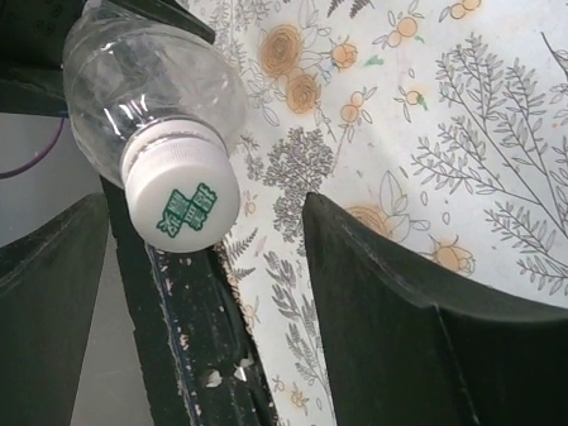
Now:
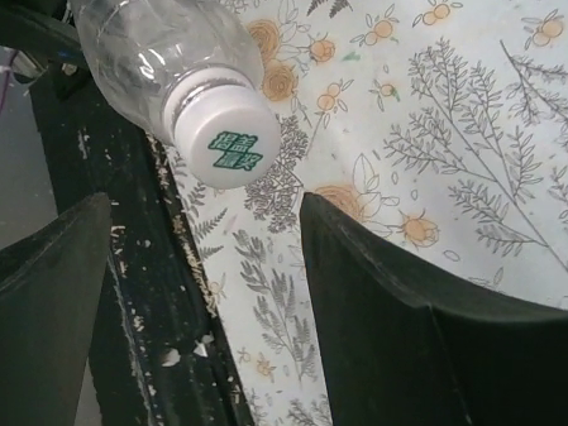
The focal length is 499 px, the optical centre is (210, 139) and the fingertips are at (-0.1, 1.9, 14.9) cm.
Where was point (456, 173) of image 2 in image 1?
[492, 194]
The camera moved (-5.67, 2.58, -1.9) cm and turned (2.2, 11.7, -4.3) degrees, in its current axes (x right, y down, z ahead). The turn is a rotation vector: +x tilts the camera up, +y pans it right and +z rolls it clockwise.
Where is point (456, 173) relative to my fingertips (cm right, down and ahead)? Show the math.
In image 1: (492, 194)
Lens distortion: small
Without the rotation = (492, 194) rotated by (-2.2, -11.7, 4.3) degrees = (366, 224)
Shift in x = 366 - 456 = -90 px
Pixels from centre = 366 - 210 = 156 px
Depth = (focal length · move right - pixels from centre · move ahead) / shift = (499 · (-5.67) - 156 · (-1.9)) / (-90) = (-2829.33 - (-296.4)) / (-90) = -2532.93 / (-90) = 28.1 cm
Right of the camera = (x - centre x) · depth / focal length = (456 - 210) · 28.1 / 499 = 13.9 cm
Down from the camera = (y - centre y) · depth / focal length = (173 - 139) · 28.1 / 499 = 1.9 cm
Offset = (right, down, depth) - fingertips = (13.9, 1.9, 28.1) - (-0.1, 1.9, 14.9) = (14.0, 0.0, 13.2) cm
If I closed now, would that point be between the fingertips? no
